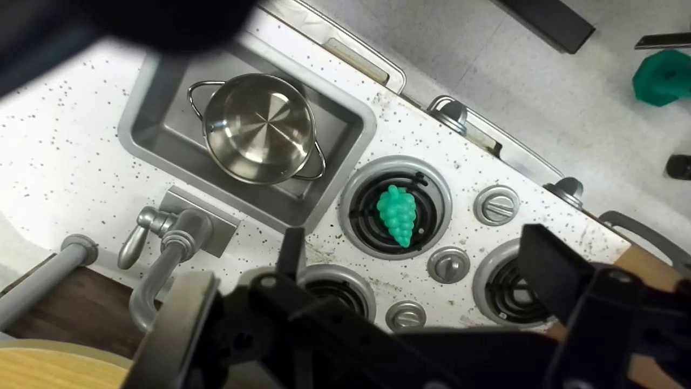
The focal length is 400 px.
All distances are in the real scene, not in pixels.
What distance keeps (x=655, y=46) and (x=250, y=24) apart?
3.064 feet

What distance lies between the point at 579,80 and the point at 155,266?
101.6 cm

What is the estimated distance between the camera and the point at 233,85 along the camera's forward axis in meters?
0.440

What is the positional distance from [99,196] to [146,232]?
9.1 cm

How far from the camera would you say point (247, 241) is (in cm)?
49.0

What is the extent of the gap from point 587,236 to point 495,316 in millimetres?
152

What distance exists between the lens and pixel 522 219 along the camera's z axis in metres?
0.480

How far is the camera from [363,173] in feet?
1.491

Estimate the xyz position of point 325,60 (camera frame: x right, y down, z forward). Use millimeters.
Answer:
(-20, -141, 418)

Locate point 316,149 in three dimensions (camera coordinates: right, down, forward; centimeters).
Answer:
(-3.3, -5.3, 46.9)

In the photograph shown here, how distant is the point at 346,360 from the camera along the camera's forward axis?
80mm

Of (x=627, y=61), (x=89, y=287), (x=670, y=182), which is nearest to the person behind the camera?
(x=89, y=287)

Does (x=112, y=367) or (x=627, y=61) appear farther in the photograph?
(x=627, y=61)

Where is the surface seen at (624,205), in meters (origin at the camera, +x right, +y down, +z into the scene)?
(0.767, 0.029, 1.086)

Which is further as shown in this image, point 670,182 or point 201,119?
point 670,182

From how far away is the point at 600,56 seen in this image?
3.110 ft

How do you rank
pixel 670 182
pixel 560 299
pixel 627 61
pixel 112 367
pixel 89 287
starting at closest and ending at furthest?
pixel 560 299
pixel 112 367
pixel 89 287
pixel 627 61
pixel 670 182

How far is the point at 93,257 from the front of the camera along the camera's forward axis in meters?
0.502

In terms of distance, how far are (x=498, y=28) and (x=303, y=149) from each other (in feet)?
2.283

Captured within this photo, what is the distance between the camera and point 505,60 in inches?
37.39

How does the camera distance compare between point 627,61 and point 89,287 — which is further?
point 627,61

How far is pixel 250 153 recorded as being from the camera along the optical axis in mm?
488

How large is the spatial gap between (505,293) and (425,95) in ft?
1.983
